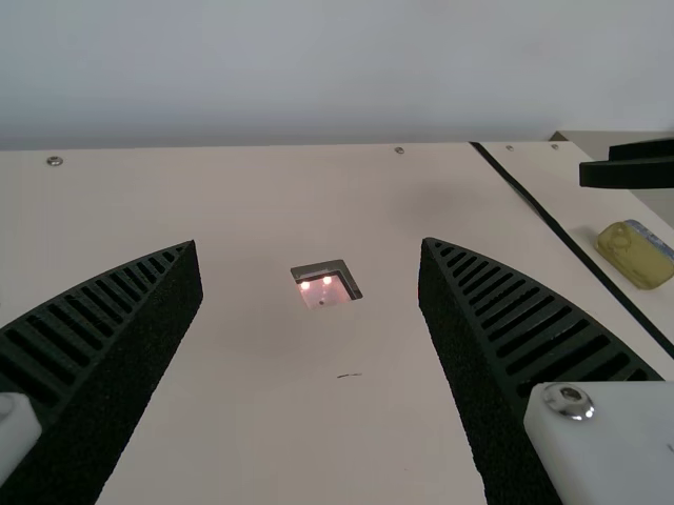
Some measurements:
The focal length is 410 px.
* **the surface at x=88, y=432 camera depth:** 7.9 cm
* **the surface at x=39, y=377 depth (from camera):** 7.6 cm
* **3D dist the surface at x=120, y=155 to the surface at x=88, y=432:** 44.8 cm
